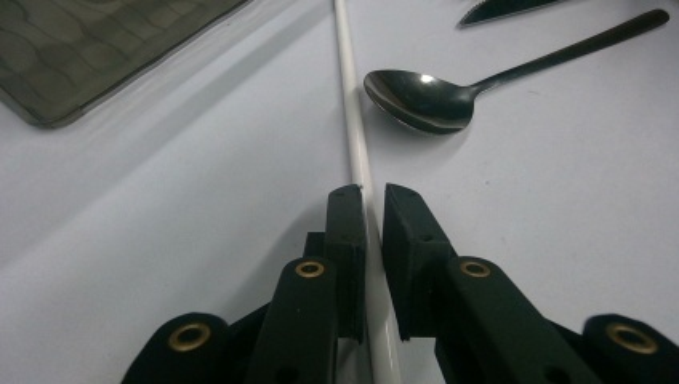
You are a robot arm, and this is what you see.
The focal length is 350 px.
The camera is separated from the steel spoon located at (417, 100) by 13 cm.
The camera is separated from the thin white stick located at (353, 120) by 13 cm.
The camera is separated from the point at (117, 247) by 10 cm.
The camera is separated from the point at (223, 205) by 11 cm.
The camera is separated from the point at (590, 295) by 11 cm.
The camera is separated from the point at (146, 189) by 11 cm.
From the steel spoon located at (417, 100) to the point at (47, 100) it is 12 cm.
